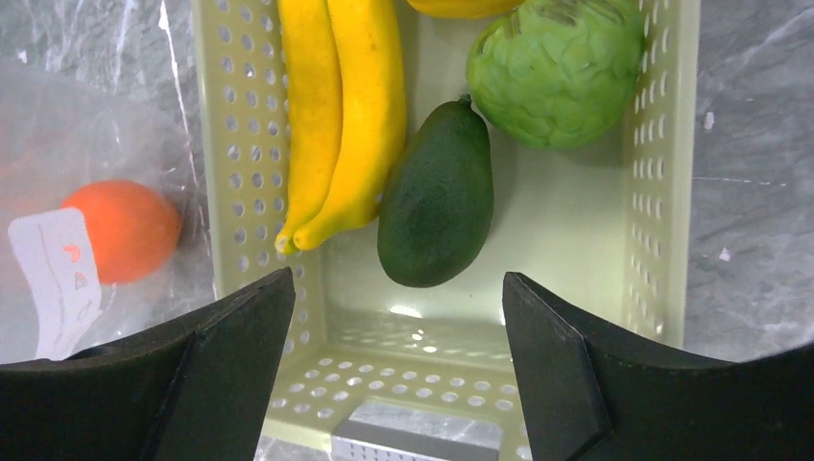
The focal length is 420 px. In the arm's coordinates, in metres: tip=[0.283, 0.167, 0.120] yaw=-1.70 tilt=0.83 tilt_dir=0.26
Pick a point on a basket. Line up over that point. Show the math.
Basket: pixel (391, 343)
Spot straight below the gripper: (449, 253)
Gap right in the picture: about -0.056 m
Gap up in the picture: about -0.073 m
Picture right, in the arm's axes = (cos(yaw), sin(yaw)) = (cos(-1.70), sin(-1.70)) = (-0.129, -0.992)
Picture up, in the arm's axes = (-sin(yaw), cos(yaw)) = (0.992, -0.129)
Move = gap right * picture right + gap up * picture up = -0.056 * (-0.129, -0.992) + (-0.073) * (0.992, -0.129) = (-0.065, 0.065) m
Target = tip + move = (0.283, 0.167) + (-0.065, 0.065) = (0.218, 0.232) m
Length of the move = sqrt((-0.065)^2 + 0.065^2) = 0.092 m
Lined up already (within 0.02 m)? 0.092 >= 0.02, so no
